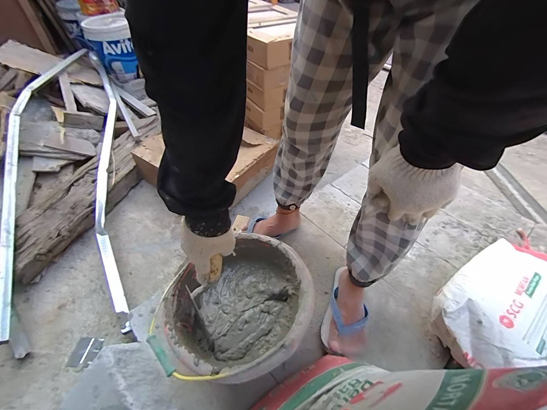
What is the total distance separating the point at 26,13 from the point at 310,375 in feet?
9.458

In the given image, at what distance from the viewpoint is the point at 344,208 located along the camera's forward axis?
92.8 cm

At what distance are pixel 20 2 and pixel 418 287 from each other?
300.8cm

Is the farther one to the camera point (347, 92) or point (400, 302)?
point (400, 302)

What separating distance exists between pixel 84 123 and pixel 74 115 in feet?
0.168

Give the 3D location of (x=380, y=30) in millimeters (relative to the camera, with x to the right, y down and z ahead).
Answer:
(174, -285, 412)

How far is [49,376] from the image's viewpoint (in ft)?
2.151

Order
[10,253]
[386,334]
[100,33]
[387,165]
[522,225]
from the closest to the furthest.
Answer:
[387,165] → [386,334] → [10,253] → [522,225] → [100,33]

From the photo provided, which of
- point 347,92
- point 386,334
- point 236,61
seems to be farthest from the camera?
point 386,334

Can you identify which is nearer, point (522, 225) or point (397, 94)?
point (397, 94)

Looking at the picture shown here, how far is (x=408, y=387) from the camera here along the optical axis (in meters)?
0.269

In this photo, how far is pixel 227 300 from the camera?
0.578 meters

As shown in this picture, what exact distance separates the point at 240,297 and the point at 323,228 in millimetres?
398

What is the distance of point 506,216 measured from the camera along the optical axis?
0.936 meters

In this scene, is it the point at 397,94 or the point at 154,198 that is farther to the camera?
the point at 154,198

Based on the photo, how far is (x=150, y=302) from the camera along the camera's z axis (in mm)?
689

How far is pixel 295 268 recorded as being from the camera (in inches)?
21.94

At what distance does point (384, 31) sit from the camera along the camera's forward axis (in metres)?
0.415

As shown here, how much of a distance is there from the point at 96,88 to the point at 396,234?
184.0 centimetres

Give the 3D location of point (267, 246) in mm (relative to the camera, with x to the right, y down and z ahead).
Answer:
(-15, 98, 599)

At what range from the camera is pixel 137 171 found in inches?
43.69

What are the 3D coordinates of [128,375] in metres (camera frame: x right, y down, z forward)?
(-0.297, 0.347, 0.516)

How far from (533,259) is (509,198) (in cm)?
68.8
